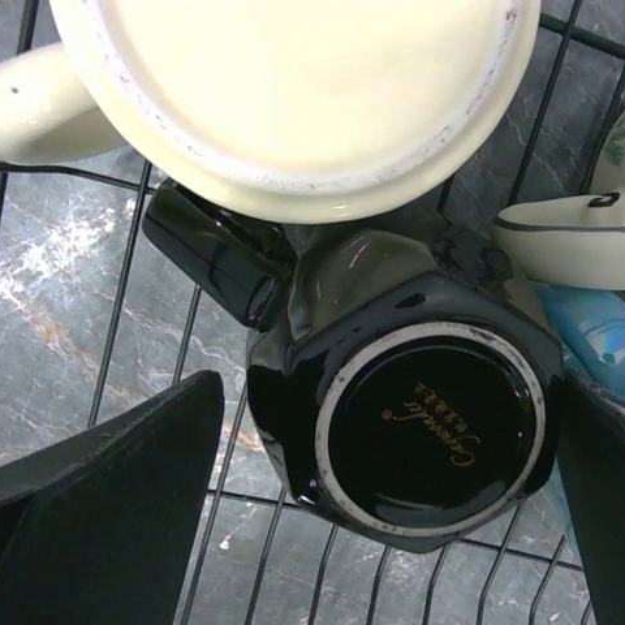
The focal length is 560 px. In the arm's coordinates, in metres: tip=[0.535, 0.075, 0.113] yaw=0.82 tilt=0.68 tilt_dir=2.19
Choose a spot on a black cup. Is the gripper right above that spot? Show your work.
Black cup: at (406, 374)
Going straight down, the gripper lands at: (383, 384)
Offset right in the picture: about 0.000 m
Offset up in the picture: about 0.015 m
Picture right, in the arm's axes = (cos(yaw), sin(yaw)) = (cos(0.82), sin(0.82)) = (0.682, 0.731)
Picture up, in the arm's axes = (-sin(yaw), cos(yaw)) = (-0.731, 0.682)
Move = offset right * picture right + offset up * picture up = 0.000 * (0.682, 0.731) + 0.015 * (-0.731, 0.682) = (-0.011, 0.010) m
Target = tip + move = (0.535, 0.075) + (-0.011, 0.010) = (0.524, 0.085) m
Distance to move = sqrt((-0.011)^2 + 0.010^2) = 0.015 m
Lined up (within 0.02 m)? 0.015 < 0.02, so yes
